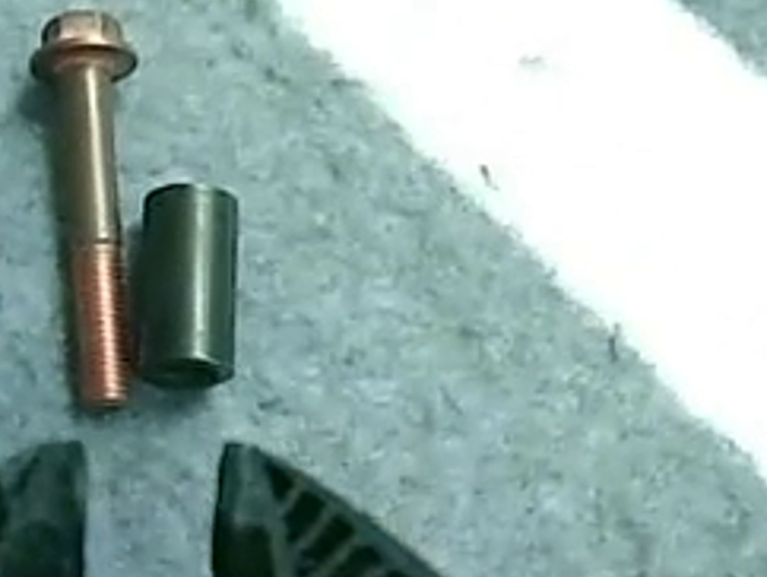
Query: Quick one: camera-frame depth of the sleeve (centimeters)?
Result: 25.3 centimetres
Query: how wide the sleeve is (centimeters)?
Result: 1.9 centimetres
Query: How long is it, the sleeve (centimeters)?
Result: 3.6 centimetres
